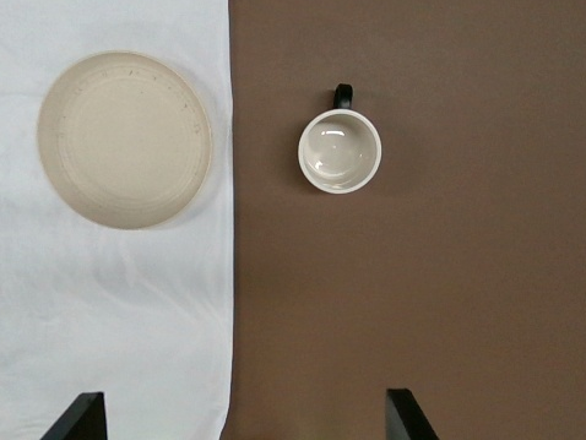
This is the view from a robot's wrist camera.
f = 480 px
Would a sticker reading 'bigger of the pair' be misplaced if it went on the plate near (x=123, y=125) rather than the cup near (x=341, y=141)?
no
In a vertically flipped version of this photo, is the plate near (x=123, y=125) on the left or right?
left
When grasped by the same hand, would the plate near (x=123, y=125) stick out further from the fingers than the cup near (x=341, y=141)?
yes
